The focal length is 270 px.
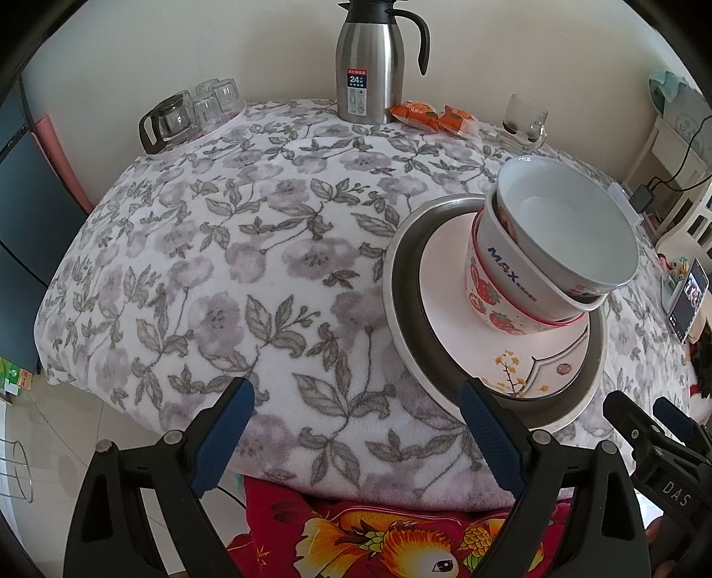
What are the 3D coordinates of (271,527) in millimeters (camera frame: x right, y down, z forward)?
(-54, 144, 127)

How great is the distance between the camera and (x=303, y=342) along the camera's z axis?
245mm

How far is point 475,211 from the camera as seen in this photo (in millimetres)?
241

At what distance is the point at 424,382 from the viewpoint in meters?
0.171

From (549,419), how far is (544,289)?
0.107 meters

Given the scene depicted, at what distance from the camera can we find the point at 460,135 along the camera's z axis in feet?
1.325

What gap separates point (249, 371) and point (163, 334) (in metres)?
0.119

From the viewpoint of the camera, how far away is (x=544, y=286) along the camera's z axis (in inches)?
4.92

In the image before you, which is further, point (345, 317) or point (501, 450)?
point (345, 317)

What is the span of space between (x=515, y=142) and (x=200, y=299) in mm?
594

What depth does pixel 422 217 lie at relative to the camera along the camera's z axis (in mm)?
233

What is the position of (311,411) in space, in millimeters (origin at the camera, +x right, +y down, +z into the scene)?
(-36, 89, 216)

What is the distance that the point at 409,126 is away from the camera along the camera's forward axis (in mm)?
432

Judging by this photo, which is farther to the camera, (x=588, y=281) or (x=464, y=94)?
(x=464, y=94)

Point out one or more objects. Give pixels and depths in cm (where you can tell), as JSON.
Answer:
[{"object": "white flower-painted plate", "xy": [444, 302], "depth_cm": 20.4}, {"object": "glass mug", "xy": [523, 118]}, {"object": "strawberry bowl", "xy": [489, 294], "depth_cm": 17.0}, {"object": "steel thermos", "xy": [368, 66]}, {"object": "metal plate", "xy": [403, 266], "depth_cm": 20.9}, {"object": "tilted white bowl", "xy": [565, 230], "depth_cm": 14.5}]

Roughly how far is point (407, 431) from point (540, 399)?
0.111 metres

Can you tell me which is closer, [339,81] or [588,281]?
[588,281]

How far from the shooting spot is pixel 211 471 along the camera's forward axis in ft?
0.207
